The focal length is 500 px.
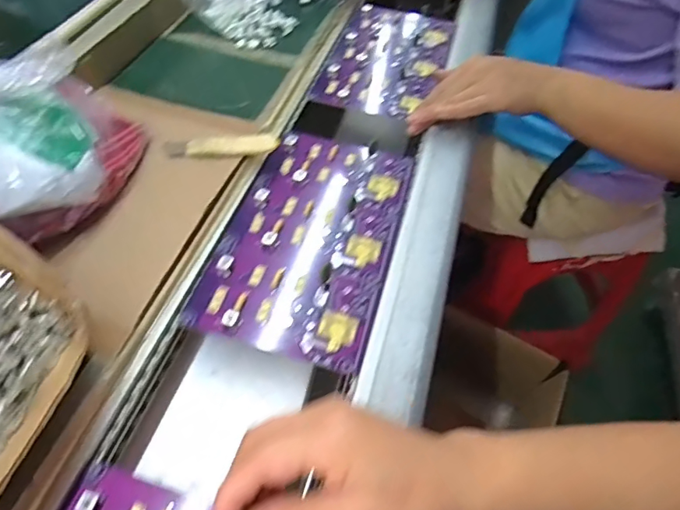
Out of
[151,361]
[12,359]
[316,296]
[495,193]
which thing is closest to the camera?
[12,359]

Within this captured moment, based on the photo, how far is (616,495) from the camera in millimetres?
294

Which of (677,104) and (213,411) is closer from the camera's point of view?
(213,411)

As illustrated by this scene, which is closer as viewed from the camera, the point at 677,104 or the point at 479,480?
the point at 479,480

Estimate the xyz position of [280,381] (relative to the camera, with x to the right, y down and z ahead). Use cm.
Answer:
(-4.9, 10.3, 40.5)

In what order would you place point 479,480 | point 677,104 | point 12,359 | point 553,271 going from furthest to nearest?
1. point 553,271
2. point 677,104
3. point 12,359
4. point 479,480

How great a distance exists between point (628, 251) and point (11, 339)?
922 millimetres

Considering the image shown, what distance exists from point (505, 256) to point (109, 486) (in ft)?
2.698

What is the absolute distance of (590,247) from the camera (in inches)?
35.18

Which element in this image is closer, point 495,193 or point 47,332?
point 47,332

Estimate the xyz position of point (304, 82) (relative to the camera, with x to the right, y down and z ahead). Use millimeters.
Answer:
(-41, -201, 584)

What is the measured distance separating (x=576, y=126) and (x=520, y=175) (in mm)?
241

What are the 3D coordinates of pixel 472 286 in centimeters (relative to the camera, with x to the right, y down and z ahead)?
(27.8, 6.7, 106.6)

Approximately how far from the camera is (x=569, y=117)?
1.748 ft

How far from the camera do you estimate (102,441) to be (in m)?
0.321

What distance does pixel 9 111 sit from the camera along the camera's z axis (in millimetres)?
360

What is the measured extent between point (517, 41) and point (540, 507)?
696 mm

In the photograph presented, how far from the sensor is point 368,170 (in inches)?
19.75

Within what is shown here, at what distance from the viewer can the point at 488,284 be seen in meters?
1.037

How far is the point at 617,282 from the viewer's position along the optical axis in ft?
4.112

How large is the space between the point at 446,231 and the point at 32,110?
344 millimetres

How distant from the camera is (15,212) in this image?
0.358m

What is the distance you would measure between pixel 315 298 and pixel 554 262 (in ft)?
2.203
